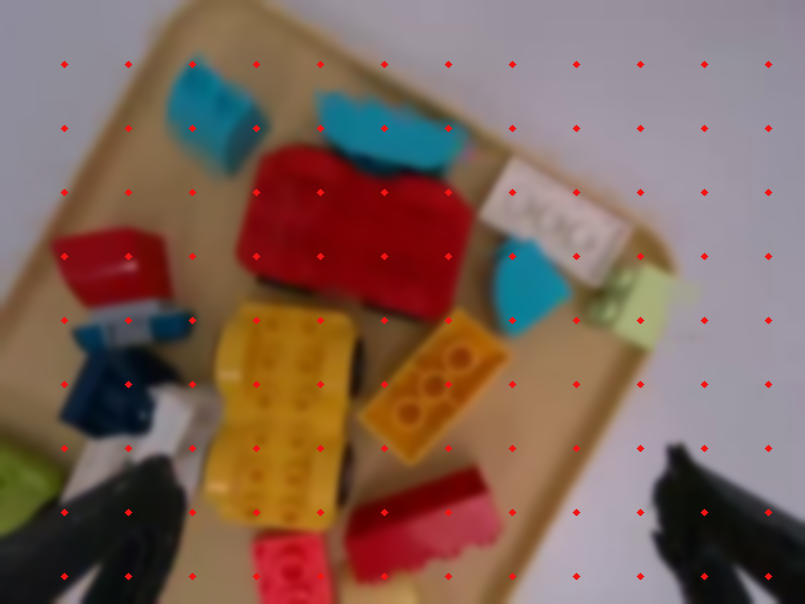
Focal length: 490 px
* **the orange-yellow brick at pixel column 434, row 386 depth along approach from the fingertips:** 4.2 inches.
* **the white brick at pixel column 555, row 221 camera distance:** 8.9 inches.
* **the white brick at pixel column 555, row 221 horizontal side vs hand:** Right.
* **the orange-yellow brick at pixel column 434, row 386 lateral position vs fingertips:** Right by 0.3 inches.
